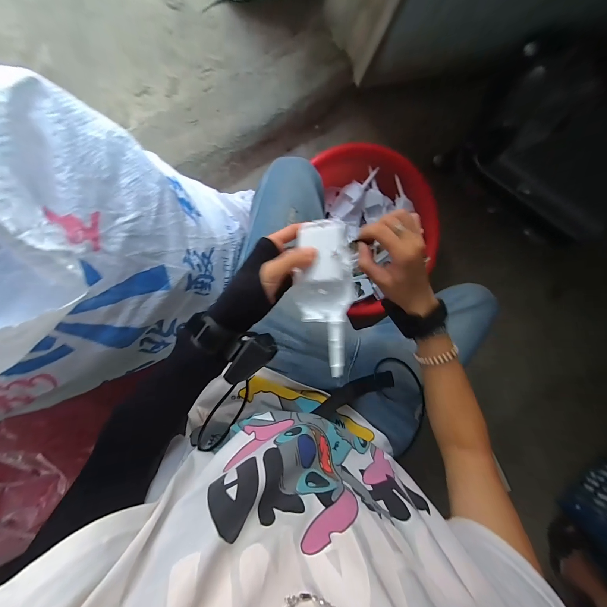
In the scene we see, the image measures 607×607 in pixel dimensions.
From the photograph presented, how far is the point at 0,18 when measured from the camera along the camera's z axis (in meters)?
0.687

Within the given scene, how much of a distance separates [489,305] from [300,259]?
455 millimetres

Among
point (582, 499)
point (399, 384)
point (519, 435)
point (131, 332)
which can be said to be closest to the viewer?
point (131, 332)

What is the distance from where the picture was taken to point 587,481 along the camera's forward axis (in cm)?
106.9

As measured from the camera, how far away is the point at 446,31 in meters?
0.672

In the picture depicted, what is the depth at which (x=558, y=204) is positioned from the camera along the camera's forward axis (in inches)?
32.27

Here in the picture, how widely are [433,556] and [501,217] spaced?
1035 mm

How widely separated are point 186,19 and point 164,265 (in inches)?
34.78

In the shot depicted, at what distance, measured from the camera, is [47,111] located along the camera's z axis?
0.662 ft

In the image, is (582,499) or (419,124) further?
(582,499)

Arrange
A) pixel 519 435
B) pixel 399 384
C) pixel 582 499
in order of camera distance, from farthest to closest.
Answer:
pixel 519 435 → pixel 582 499 → pixel 399 384

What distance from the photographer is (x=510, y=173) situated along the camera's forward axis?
744 mm

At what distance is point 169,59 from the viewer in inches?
30.08

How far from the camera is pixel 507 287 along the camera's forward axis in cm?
137.6

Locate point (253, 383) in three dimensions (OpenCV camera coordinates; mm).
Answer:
(-73, 119, 401)

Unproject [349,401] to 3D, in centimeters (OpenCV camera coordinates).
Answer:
(6.9, 14.9, 41.2)

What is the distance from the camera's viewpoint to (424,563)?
21.8 cm

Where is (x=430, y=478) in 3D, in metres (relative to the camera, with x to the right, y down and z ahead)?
(0.211, 0.290, 0.450)

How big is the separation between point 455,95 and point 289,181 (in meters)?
0.675

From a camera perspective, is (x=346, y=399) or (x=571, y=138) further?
(x=571, y=138)

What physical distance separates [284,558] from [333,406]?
21.8 cm

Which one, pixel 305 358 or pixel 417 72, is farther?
pixel 417 72

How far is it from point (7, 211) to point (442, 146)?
3.438 feet
